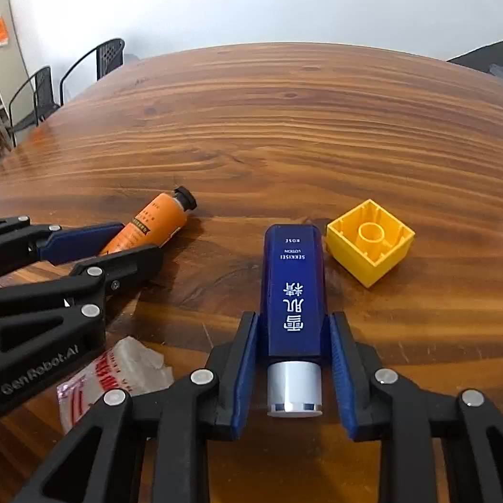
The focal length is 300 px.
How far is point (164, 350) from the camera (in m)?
0.12
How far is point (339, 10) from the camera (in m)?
1.20
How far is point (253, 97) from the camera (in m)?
0.30
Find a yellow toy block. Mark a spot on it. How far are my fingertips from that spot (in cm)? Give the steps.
Where the fingertips would meet: at (294, 328), depth ≈ 12.9 cm
Yellow toy block: at (368, 240), depth ≈ 13.2 cm
Forward = object depth − fingertip depth = 13.2 − 12.9 = 0.3 cm
Right of the fingertips ≈ 3.4 cm
Down from the fingertips ≈ -4.0 cm
Distance = √(forward² + right² + down²) = √(0.3² + 3.4² + (-4.0)²) = 5.3 cm
